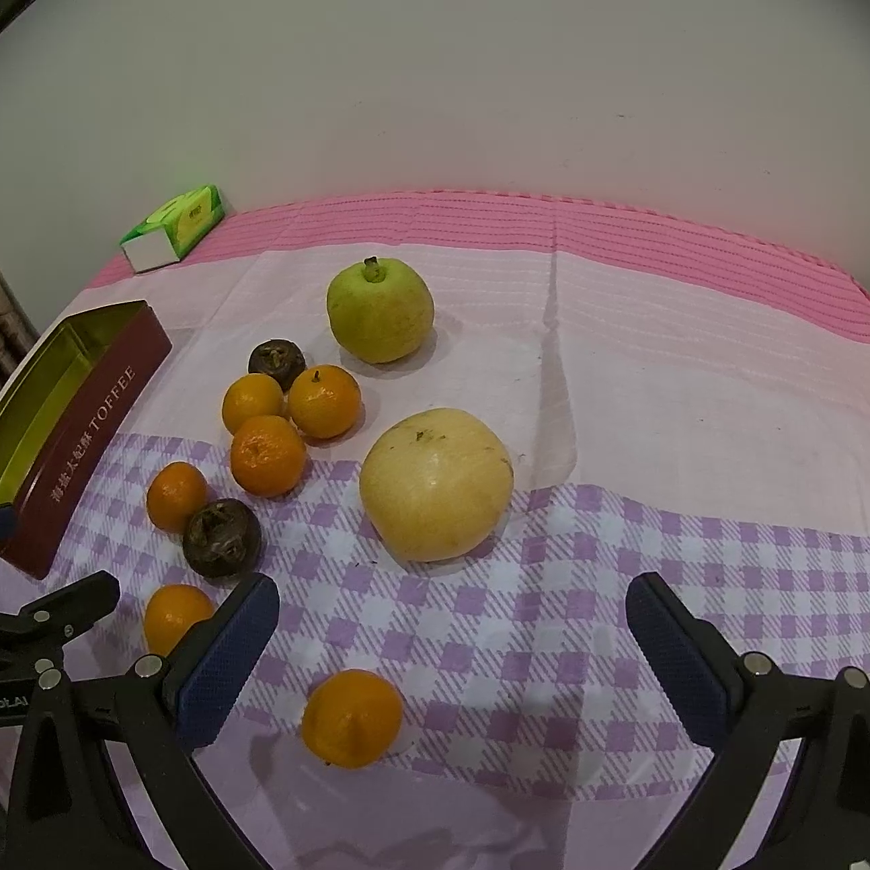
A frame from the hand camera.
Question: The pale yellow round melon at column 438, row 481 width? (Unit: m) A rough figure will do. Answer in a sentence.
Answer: The physical width of the pale yellow round melon at column 438, row 481 comes out to 0.06 m.

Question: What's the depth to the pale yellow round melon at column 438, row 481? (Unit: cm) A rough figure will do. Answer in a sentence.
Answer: The depth of the pale yellow round melon at column 438, row 481 is 15 cm.

